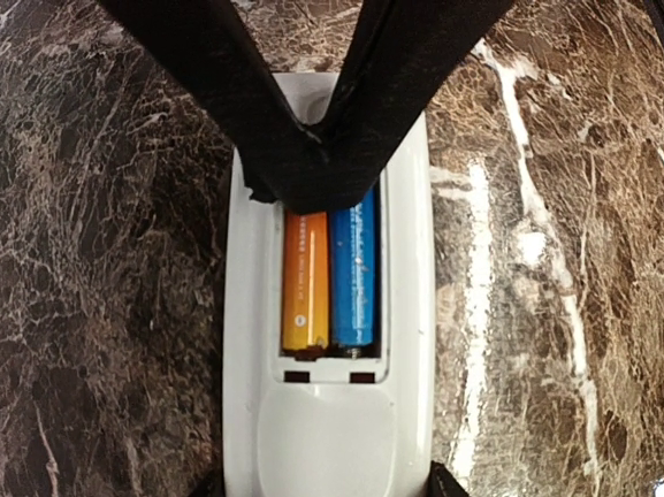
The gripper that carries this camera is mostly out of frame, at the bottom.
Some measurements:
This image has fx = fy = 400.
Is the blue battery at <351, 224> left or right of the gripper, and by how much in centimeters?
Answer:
right by 0.5
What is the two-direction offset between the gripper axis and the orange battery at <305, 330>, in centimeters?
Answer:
left by 0.5, then up by 4.3
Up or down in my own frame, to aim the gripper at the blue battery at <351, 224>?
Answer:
up
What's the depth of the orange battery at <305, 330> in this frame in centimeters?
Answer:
8.2
